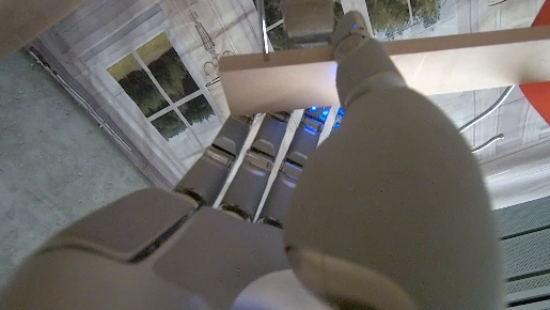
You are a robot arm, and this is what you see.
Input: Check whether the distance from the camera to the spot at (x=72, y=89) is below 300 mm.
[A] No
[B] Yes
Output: [A] No
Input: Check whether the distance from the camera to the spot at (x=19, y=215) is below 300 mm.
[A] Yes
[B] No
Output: [B] No
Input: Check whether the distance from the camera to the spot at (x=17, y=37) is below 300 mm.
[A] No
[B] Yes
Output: [A] No
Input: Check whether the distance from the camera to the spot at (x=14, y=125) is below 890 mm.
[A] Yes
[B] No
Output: [A] Yes
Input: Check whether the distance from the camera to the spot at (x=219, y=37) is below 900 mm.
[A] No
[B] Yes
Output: [B] Yes
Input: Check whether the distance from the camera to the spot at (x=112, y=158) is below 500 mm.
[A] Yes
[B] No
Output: [B] No
